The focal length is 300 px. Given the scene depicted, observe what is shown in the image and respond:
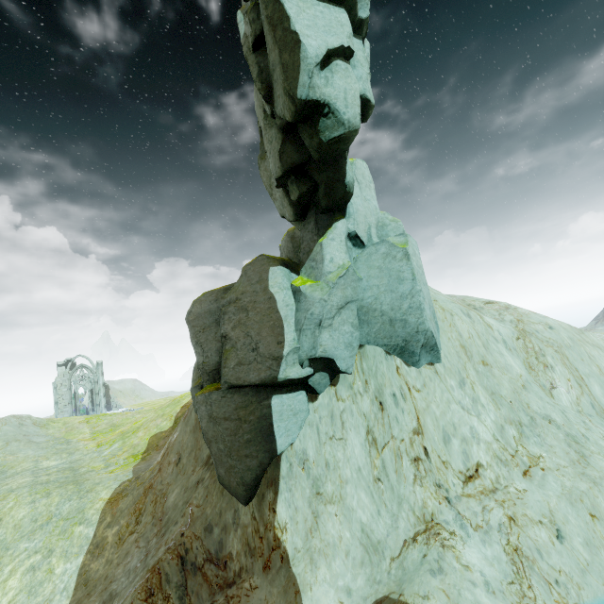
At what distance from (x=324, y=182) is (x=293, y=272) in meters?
4.66

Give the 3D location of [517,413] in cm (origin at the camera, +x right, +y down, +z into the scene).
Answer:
(954, 495, 1336)

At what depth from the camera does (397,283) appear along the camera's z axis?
14.1 m

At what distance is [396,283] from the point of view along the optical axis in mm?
14078

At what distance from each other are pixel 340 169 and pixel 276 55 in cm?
483

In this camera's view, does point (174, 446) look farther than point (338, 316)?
Yes

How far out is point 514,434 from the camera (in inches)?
507

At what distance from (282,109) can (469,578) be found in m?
17.8

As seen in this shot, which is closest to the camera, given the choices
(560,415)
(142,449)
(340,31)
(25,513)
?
(340,31)

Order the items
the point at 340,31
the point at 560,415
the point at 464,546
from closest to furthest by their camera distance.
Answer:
the point at 464,546 < the point at 340,31 < the point at 560,415

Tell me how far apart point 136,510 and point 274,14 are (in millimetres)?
23736

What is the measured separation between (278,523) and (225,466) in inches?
130

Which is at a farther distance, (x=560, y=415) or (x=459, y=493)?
(x=560, y=415)

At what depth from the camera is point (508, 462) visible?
480 inches

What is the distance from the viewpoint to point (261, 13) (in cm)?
1157

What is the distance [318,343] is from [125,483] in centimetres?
1575

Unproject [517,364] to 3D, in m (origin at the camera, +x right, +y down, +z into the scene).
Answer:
(10.64, 3.10, 14.90)

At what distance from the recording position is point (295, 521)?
1282 centimetres

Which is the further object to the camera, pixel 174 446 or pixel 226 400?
pixel 174 446

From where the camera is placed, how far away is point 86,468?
2312 centimetres

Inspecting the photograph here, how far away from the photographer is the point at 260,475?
536 inches

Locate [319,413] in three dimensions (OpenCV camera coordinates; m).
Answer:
(0.85, 5.43, 14.66)

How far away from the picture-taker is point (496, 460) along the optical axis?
12320mm
